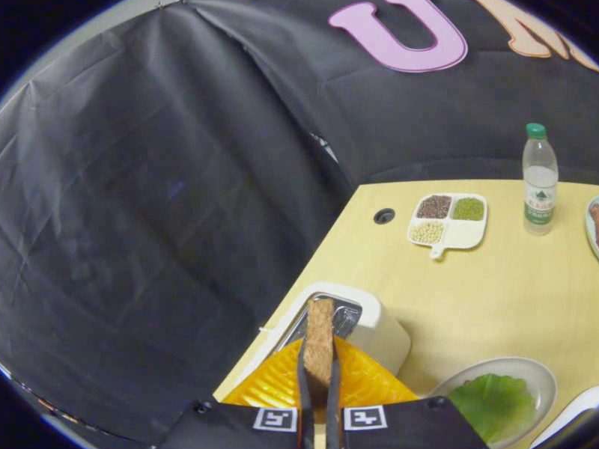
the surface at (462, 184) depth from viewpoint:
49.3 centimeters
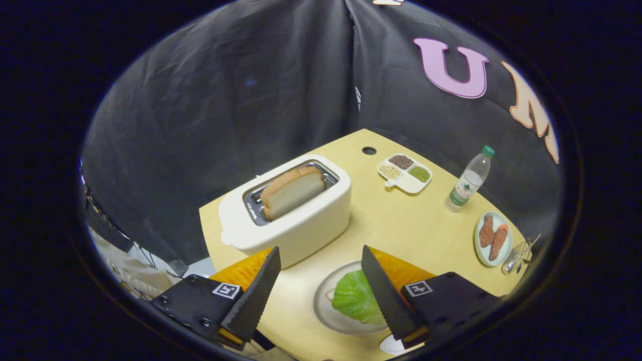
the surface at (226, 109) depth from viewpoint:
48.6 centimeters
